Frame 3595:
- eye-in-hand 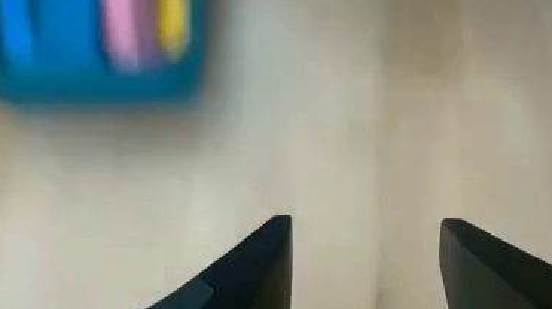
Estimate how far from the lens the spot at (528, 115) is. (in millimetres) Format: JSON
{"result_mm": 258}
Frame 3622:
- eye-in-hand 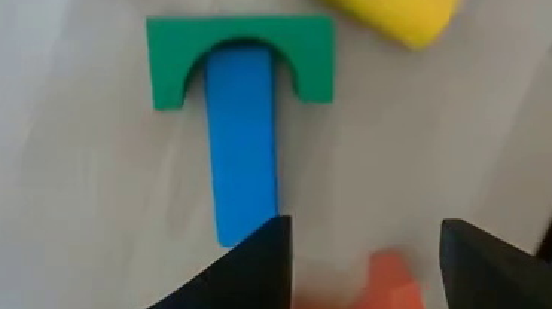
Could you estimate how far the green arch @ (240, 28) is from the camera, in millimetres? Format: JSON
{"result_mm": 161}
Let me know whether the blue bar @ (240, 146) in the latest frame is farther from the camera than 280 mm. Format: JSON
{"result": false}
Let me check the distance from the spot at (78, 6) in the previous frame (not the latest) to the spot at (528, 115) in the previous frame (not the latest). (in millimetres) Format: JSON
{"result_mm": 244}
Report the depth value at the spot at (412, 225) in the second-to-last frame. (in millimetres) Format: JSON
{"result_mm": 243}
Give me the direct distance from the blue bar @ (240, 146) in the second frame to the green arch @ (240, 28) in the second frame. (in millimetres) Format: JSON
{"result_mm": 44}
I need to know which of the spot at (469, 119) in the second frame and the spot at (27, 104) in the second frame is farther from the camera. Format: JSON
{"result": "spot at (469, 119) in the second frame"}
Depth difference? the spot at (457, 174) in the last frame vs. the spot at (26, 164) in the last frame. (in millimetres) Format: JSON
{"result_mm": 34}
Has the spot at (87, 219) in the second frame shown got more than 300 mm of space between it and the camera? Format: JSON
{"result": false}
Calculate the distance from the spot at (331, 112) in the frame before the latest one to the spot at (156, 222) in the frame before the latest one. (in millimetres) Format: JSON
{"result_mm": 108}
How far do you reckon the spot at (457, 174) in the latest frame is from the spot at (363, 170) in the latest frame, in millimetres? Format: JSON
{"result_mm": 47}
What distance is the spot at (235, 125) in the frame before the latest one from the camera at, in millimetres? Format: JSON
{"result_mm": 263}
